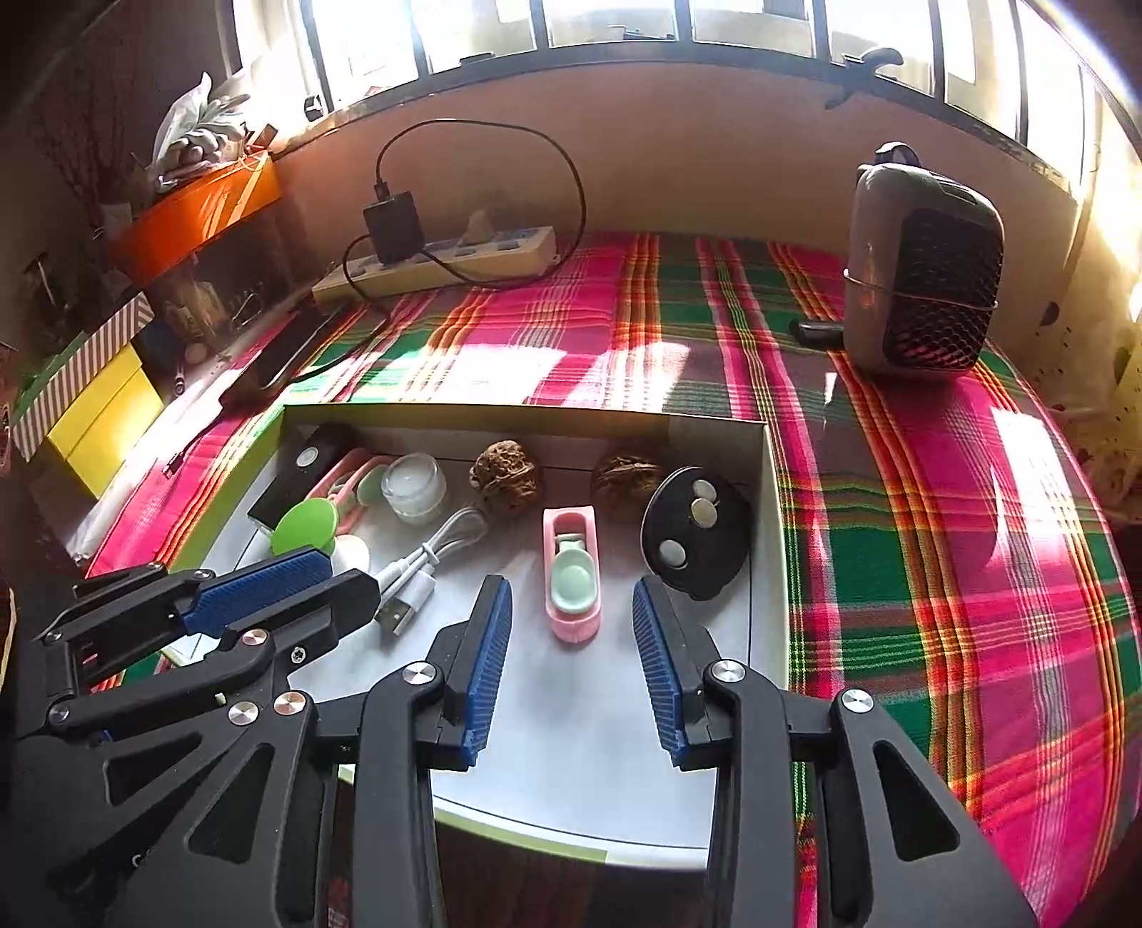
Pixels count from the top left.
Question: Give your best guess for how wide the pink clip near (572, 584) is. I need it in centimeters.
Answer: About 1.7 cm.

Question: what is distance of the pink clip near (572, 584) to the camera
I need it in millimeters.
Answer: About 135 mm.

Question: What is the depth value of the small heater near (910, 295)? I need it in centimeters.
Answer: About 16.6 cm.

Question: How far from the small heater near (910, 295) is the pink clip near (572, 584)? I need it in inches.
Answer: About 8.9 in.

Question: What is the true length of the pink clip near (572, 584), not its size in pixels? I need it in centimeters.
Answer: About 4.6 cm.

